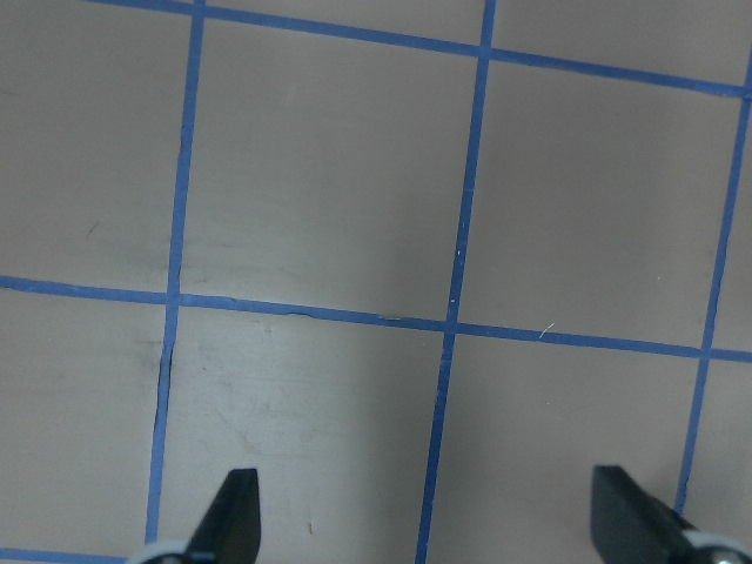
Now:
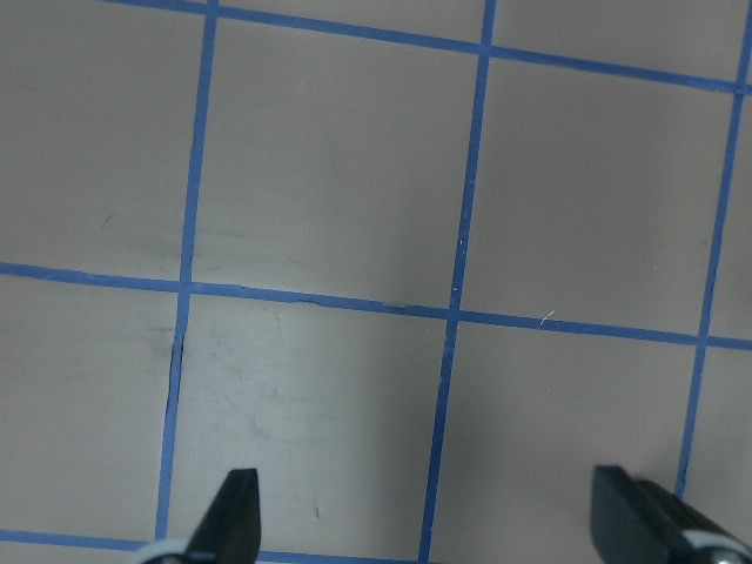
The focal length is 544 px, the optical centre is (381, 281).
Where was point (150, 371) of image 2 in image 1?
[138, 386]
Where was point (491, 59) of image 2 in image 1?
[491, 62]
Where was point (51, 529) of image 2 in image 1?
[37, 546]
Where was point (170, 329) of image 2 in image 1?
[158, 342]
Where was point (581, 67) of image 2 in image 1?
[584, 71]
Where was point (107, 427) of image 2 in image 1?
[94, 442]
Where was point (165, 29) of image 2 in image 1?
[150, 30]
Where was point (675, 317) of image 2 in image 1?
[677, 329]
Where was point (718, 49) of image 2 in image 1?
[726, 53]
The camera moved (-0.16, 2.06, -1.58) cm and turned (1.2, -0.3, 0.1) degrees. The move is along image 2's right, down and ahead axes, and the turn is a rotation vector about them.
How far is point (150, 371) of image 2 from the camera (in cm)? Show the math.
Match in image 1: (138, 386)
Lens distortion: small
Corrected for the turn = (138, 386) rotated by (-1.2, 0.3, -0.1) degrees = (141, 398)
Disparity in y = 398 - 371 = 27 px
Pixels from centre = 398 - 281 = 117 px
Depth = (focal length × move down - pixels from centre × move ahead) / disparity = (544 × 2.06 - 117 × (-1.58)) / 27 = (1120.64 - (-184.86)) / 27 = 1305.5 / 27 = 48.4 cm
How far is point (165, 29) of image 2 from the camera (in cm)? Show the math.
Match in image 1: (150, 30)
Lens distortion: small
Corrected for the turn = (150, 30) rotated by (-1.2, 0.3, -0.1) degrees = (155, 45)
Disparity in y = 45 - 29 = 16 px
Pixels from centre = 45 - 281 = -236 px
Depth = (focal length × move down - pixels from centre × move ahead) / disparity = (544 × 2.06 - (-236) × (-1.58)) / 16 = (1120.64 - 372.88) / 16 = 747.76 / 16 = 46.7 cm
